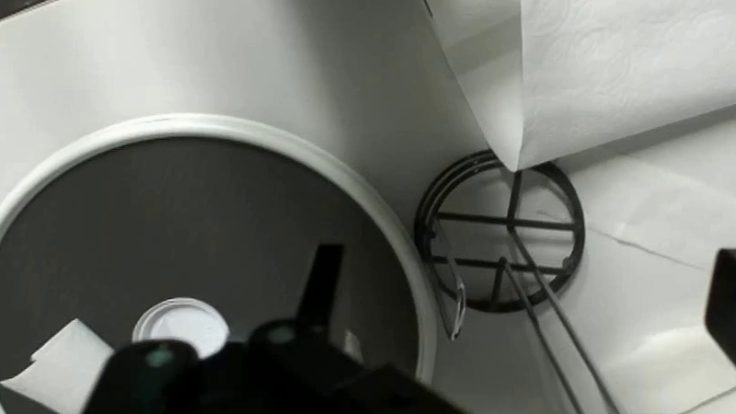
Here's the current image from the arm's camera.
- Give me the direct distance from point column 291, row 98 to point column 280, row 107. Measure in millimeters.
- 13 millimeters
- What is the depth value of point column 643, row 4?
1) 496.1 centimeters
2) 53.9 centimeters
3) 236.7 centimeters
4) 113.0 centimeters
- 2) 53.9 centimeters
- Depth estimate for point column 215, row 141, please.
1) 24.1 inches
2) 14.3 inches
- 1) 24.1 inches
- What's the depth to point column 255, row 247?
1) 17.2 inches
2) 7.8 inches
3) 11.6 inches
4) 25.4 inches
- 4) 25.4 inches
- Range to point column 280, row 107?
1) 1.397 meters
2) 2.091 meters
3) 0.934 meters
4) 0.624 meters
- 4) 0.624 meters
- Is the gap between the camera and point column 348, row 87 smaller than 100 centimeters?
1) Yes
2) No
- 1) Yes
